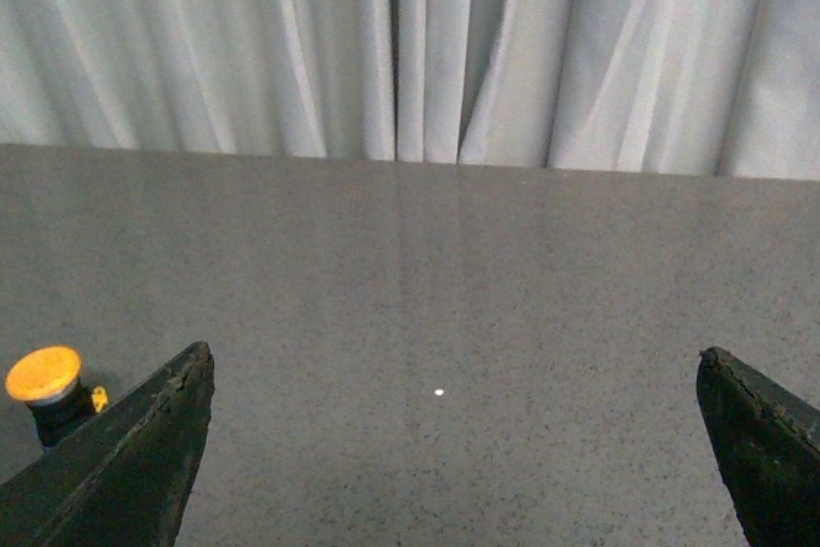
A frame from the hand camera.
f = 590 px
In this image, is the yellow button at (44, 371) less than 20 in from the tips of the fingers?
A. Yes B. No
A
